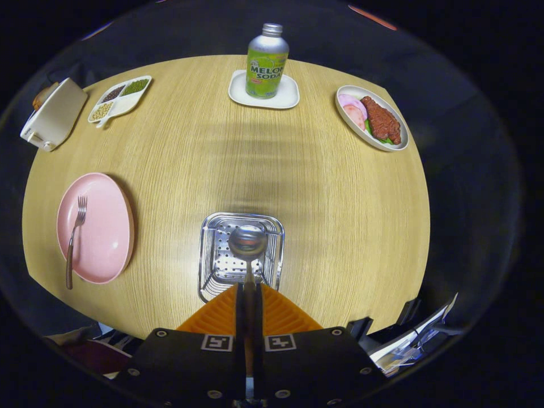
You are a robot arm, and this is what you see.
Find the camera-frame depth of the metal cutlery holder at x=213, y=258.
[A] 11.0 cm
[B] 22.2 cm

B

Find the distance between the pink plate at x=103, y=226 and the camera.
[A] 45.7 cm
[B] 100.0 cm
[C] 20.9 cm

C

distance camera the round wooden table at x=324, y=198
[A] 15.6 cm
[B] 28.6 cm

B

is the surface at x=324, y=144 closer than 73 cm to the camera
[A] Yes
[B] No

A

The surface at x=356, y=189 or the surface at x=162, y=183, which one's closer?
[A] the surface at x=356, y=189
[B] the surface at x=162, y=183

B

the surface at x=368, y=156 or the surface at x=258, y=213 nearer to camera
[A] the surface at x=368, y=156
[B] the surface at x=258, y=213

B

